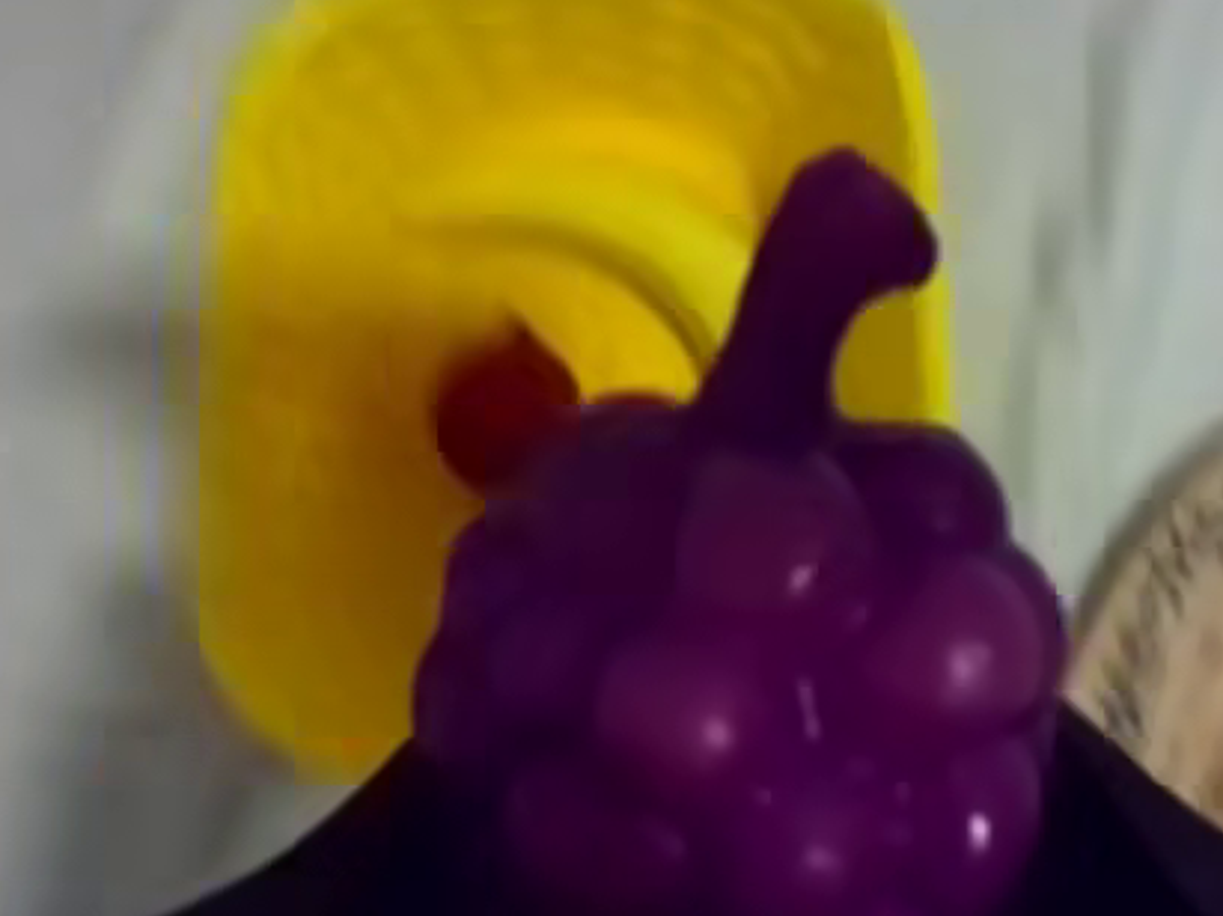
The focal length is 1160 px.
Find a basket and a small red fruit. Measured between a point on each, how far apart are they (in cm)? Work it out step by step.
Basket: at (319, 400), depth ~ 33.3 cm
Small red fruit: at (504, 400), depth ~ 35.8 cm
Offset across the image ~ 5.3 cm
Depth offset = 35.8 - 33.3 = 2.5 cm
Total distance = sqrt(offset across the image**2 + depth offset**2) = sqrt(5.3**2 + 2.5**2) = 5.9 cm
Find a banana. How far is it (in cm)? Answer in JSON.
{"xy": [653, 242], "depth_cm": 38.3}
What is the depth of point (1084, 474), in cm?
38.3
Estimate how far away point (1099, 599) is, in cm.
37.5
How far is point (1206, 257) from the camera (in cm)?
40.3
